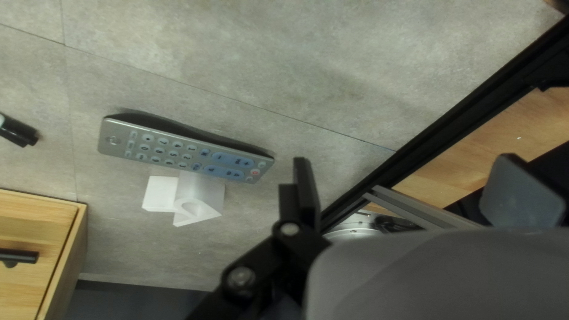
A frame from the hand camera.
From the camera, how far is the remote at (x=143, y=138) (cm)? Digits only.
26.5
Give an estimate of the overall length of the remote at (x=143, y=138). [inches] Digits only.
5.9
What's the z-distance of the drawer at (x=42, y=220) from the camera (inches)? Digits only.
14.5
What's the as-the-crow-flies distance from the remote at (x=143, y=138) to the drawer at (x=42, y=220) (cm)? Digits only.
21.1
